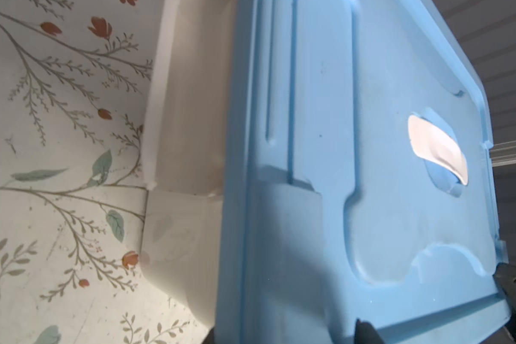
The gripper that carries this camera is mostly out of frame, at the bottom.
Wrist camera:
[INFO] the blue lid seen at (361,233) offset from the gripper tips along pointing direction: 4 centimeters.
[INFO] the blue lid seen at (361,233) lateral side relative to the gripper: Right.
